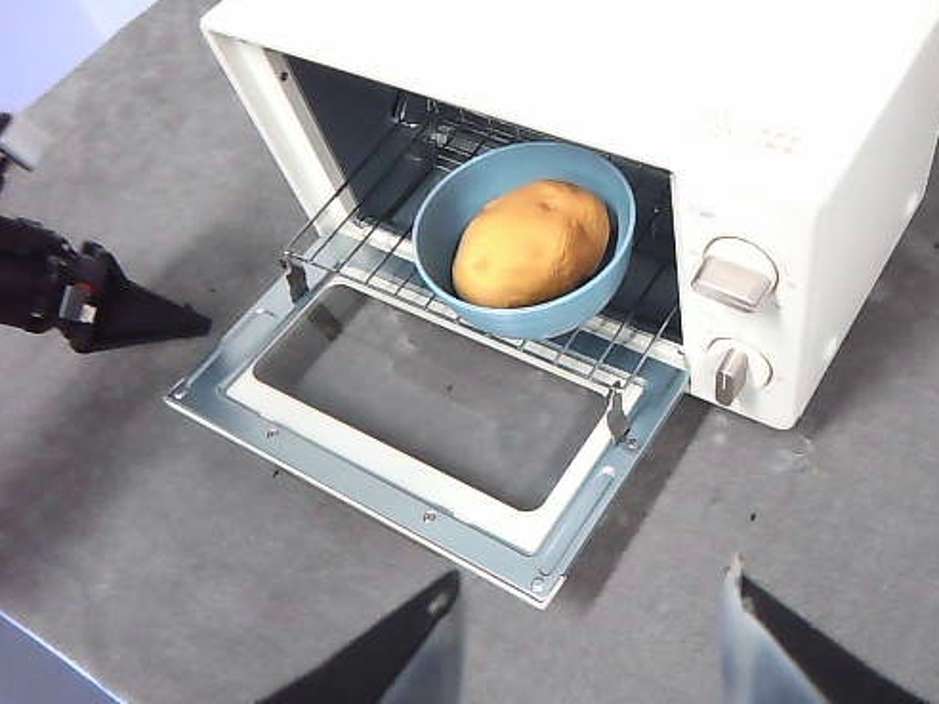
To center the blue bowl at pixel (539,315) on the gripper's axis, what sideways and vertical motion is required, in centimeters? 2.7 centimeters left, 3.2 centimeters down
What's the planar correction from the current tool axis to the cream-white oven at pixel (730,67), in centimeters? 6.2 centimeters right, 8.2 centimeters up
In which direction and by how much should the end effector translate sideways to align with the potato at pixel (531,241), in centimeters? 3.1 centimeters left
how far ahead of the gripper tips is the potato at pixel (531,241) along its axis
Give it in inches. ~13.0 inches
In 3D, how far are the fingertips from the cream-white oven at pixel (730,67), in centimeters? ~32.0 centimeters
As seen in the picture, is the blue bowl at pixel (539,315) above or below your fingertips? above
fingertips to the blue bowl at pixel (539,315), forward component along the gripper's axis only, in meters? ~0.309 meters
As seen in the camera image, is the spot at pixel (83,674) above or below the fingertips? below
